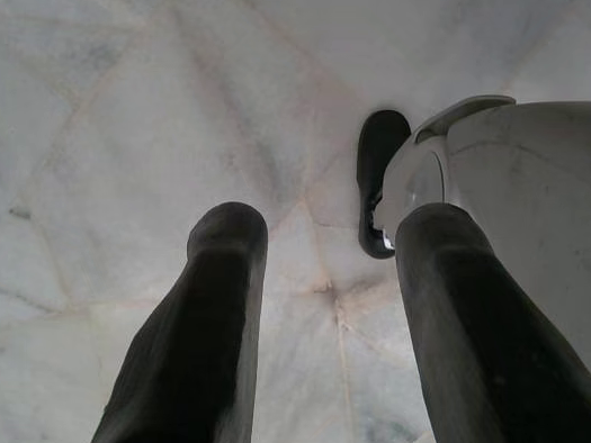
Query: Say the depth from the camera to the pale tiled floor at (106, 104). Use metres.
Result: Estimated at 0.573 metres.
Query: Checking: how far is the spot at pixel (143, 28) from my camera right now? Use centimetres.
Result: Estimated at 55.0 centimetres.
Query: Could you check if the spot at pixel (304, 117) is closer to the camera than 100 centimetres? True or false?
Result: true
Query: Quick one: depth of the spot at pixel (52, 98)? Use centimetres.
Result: Depth: 57.4 centimetres.
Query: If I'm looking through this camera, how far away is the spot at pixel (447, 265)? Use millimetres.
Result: It's about 78 millimetres away.
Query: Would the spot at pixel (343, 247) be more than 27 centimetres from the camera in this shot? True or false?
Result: true
